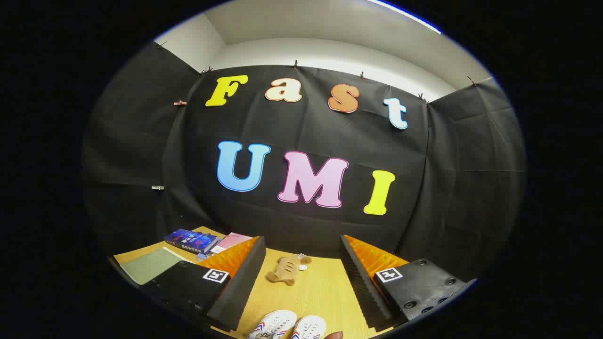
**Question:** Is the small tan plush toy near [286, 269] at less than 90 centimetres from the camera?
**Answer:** yes

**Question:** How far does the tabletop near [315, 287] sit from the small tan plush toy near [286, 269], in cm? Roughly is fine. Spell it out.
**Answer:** fifteen centimetres

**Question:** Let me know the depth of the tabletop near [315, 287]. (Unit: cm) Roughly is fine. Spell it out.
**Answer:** forty-six centimetres

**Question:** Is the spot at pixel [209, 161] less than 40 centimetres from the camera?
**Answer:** no

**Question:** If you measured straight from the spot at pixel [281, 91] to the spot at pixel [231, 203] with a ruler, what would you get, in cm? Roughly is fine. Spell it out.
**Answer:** eighty-six centimetres

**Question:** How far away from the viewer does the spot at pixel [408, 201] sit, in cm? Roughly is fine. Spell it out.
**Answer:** eighty-three centimetres

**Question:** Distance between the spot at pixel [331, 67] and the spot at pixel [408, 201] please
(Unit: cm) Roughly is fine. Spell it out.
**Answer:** one hundred twenty-two centimetres

